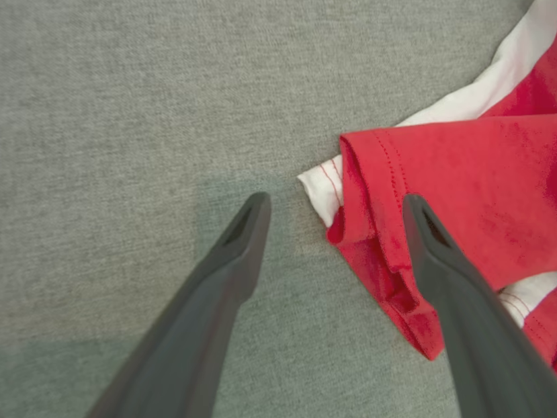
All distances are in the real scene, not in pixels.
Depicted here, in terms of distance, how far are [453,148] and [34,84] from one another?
0.164 meters

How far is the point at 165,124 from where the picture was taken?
0.131 metres

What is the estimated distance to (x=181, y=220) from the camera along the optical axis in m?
0.131

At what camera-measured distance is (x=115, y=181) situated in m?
0.128

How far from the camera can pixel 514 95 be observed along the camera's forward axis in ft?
0.497

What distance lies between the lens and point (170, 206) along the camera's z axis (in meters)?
0.131

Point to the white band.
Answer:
[318, 190]

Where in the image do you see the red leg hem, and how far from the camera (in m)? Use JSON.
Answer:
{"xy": [371, 183], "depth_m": 0.126}

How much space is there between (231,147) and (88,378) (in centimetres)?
9.7

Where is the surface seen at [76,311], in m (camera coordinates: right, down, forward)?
(-0.070, 0.036, 0.126)

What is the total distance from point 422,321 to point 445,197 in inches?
2.17

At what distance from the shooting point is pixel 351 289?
144 mm

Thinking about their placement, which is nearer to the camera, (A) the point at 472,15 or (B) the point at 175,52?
(B) the point at 175,52

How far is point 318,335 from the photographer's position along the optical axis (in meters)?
0.142

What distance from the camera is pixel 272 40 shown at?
0.139m

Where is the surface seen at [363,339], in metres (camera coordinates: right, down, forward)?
(0.038, 0.058, 0.146)

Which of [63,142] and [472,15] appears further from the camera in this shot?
[472,15]

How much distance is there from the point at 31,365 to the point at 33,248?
0.040 metres
